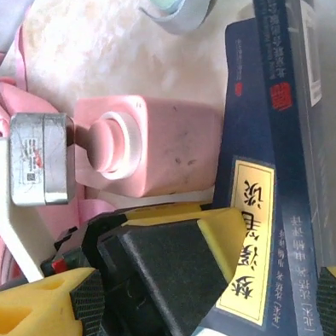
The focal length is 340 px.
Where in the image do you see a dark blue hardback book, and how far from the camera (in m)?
(277, 51), 0.112 m

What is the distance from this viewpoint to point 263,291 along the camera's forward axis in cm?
17.9

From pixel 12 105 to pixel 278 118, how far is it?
35.0 cm

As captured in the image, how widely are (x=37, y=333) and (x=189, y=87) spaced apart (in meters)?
0.191

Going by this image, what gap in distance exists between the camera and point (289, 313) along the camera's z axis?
167mm

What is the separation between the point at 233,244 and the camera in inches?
6.70

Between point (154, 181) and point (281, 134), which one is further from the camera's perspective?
point (154, 181)

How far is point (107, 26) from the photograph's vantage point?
0.302 m

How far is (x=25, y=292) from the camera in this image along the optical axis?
8.0 cm

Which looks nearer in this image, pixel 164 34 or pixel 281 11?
pixel 281 11

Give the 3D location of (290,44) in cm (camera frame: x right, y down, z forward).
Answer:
(4.2, -4.2, 10.9)

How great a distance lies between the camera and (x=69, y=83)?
359 millimetres

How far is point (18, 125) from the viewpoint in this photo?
15.6 centimetres

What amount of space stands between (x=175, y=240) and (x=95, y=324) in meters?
0.066

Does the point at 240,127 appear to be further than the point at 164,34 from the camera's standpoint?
No

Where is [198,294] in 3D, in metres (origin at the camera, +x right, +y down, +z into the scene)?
(0.014, 0.058, 0.155)

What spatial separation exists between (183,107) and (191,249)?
7.2 cm

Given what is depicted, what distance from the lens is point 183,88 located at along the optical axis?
9.27 inches
